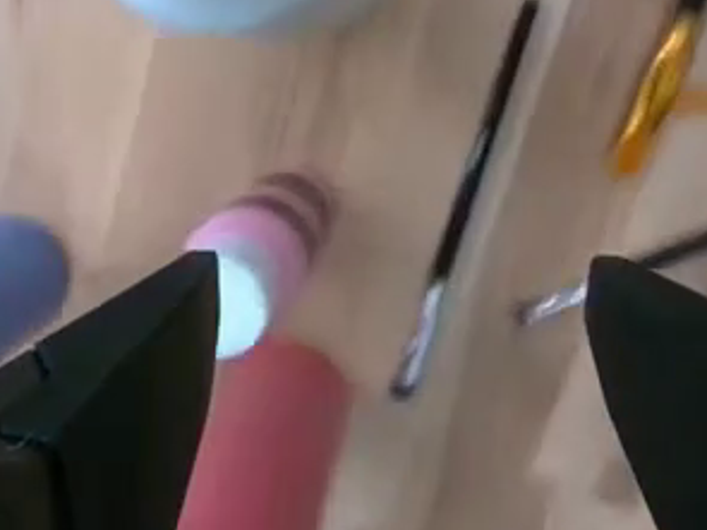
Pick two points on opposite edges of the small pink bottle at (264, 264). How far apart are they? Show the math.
Physical span ≈ 3.1 cm
Edge pixels: (216, 216), (296, 296)
Span in pixels = √((296 − 216)² + (296 − 216)²) = 113 px
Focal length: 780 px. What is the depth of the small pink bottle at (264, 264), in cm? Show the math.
Distance = focal length × physical span / span in pixels = 780 × 3.1 / 113 = 21.4 cm
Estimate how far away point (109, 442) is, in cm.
7.0
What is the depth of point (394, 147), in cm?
27.6
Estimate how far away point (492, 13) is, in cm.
26.2
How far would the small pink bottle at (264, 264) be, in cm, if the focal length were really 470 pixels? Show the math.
Distance = focal length × physical span / span in pixels = 470 × 3.1 / 113 = 12.9 cm
